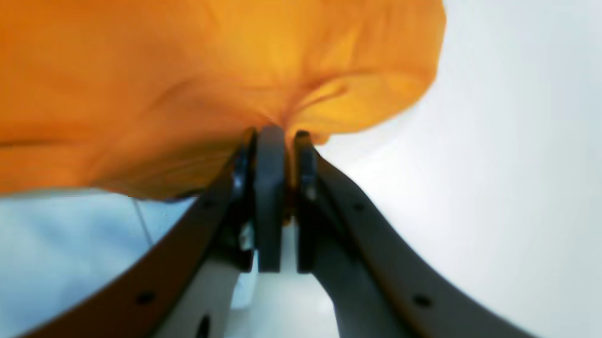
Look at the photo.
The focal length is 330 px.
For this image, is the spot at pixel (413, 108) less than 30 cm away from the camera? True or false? true
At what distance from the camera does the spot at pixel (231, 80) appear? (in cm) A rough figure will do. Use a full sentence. The spot at pixel (231, 80) appears at a camera distance of 13 cm.
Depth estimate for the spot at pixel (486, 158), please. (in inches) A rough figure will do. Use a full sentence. The spot at pixel (486, 158) sits 7 in from the camera.
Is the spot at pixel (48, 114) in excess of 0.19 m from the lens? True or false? false
